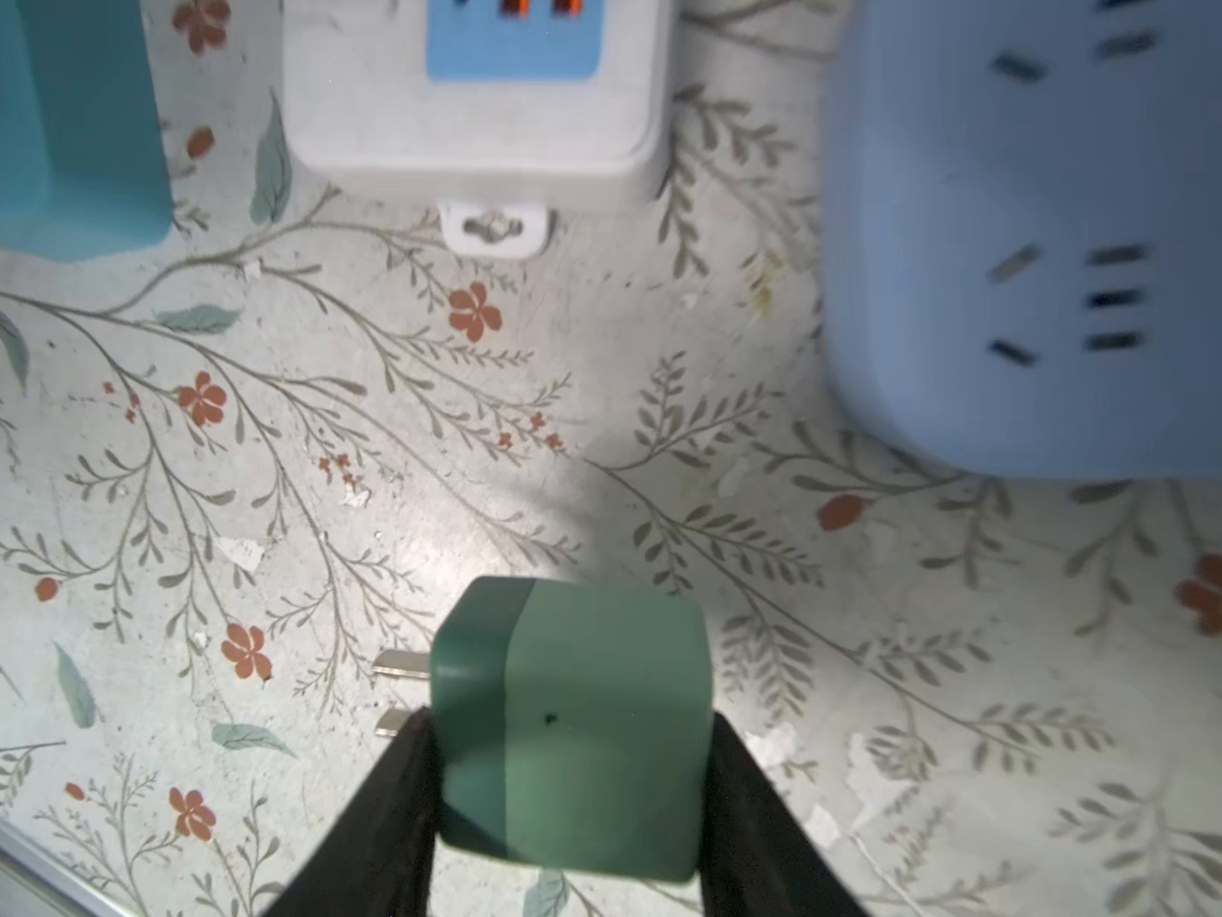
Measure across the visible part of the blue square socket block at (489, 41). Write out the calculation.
Actual size ≈ 3.3 cm
Endpoints: (428, 41), (602, 41)
Size in the image = 602 - 428 = 174 px
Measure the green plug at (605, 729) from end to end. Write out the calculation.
Actual size ≈ 4.3 cm
Endpoints: (432, 711), (710, 740)
Size in the image = sqrt((710 - 432)^2 + (740 - 711)^2) = 280 px
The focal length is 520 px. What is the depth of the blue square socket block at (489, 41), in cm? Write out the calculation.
Depth = focal length * actual size / size in the image = 520 * 3.3 / 174 = 9.9 cm
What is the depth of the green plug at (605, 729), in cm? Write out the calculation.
Depth = focal length * actual size / size in the image = 520 * 4.3 / 280 = 8.0 cm
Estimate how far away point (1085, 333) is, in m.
0.085
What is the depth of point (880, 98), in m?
0.087
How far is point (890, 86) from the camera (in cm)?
8.6
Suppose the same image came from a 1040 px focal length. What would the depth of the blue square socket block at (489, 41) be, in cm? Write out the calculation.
Depth = focal length * actual size / size in the image = 1040 * 3.3 / 174 = 19.7 cm
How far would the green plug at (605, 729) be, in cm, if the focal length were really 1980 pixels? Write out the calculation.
Depth = focal length * actual size / size in the image = 1980 * 4.3 / 280 = 30.4 cm
